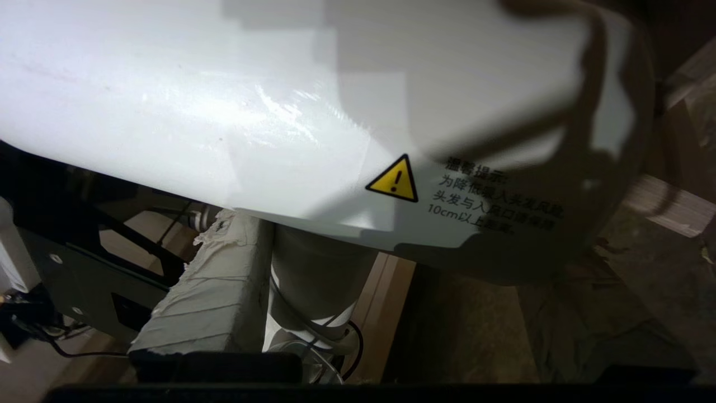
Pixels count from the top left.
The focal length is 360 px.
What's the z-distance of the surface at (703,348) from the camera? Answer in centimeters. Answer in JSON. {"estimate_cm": 26.0}
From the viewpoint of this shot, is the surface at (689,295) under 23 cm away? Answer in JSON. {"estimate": false}
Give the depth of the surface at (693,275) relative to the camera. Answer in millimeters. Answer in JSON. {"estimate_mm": 291}
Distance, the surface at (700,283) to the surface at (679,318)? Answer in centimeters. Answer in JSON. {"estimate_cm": 3.2}
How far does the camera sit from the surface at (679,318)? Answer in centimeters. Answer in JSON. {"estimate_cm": 28.7}
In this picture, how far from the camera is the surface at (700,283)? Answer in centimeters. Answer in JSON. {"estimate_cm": 28.2}
